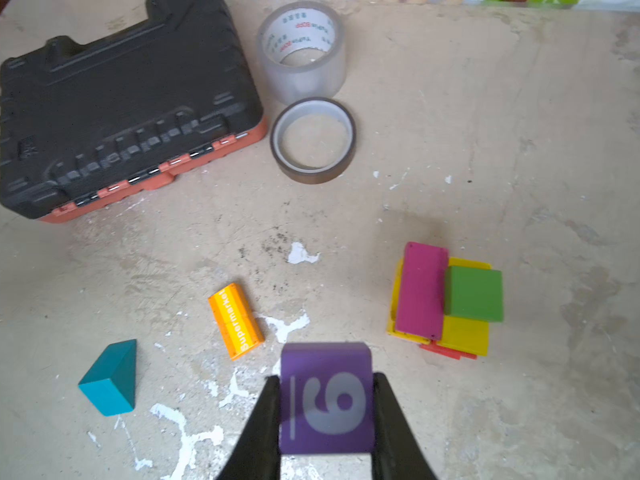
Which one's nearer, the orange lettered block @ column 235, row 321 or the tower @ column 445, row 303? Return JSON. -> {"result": "tower"}
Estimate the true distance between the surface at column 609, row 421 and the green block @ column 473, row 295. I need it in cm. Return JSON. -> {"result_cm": 15.9}
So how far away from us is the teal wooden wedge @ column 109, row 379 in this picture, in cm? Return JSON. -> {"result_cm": 22.6}
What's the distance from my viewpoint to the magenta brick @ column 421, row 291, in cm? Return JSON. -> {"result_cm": 19.0}
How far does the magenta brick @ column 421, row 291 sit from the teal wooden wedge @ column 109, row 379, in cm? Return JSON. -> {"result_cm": 26.1}
